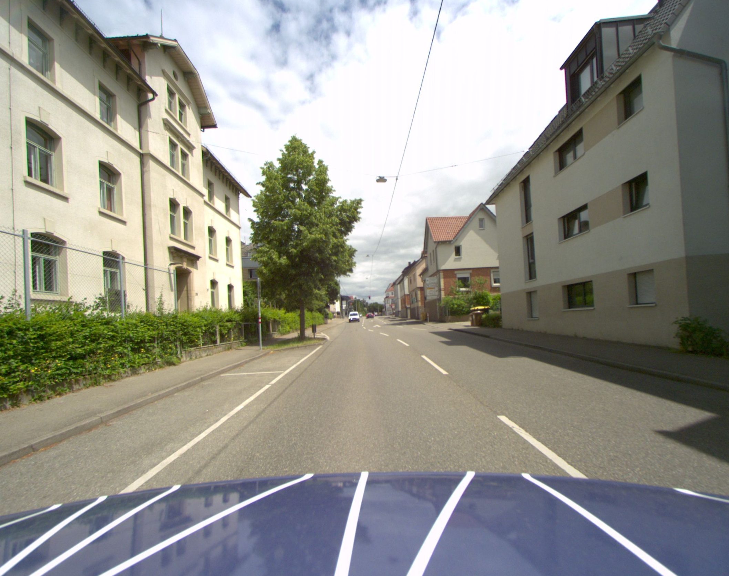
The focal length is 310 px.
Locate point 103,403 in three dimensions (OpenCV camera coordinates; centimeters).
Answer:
(-517, 229, 605)

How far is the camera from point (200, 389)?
748cm

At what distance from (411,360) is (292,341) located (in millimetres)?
9889

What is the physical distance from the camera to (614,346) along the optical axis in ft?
31.5

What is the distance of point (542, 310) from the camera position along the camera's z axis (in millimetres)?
14600

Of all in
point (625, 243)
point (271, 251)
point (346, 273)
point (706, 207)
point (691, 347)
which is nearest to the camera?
point (691, 347)

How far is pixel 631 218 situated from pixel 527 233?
20.0 ft

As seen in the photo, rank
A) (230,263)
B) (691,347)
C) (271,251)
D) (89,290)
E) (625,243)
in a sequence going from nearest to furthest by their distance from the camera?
(691,347) → (625,243) → (89,290) → (271,251) → (230,263)

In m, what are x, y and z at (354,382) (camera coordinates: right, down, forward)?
(-0.23, 2.22, 7.19)

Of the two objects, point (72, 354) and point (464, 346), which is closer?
point (72, 354)

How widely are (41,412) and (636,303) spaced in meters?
15.0

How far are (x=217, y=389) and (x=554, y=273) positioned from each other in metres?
13.7

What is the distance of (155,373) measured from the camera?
8.99 meters

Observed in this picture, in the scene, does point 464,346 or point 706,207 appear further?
point 464,346

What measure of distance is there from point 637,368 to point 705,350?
1.90m

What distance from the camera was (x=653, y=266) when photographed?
354 inches

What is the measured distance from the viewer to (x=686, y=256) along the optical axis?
26.5 ft

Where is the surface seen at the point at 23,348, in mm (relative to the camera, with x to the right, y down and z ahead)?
(-6214, 1110, 5665)

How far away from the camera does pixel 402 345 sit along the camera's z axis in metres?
13.7

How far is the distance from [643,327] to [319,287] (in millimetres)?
12590

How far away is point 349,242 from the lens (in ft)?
53.6

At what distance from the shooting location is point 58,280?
11284mm
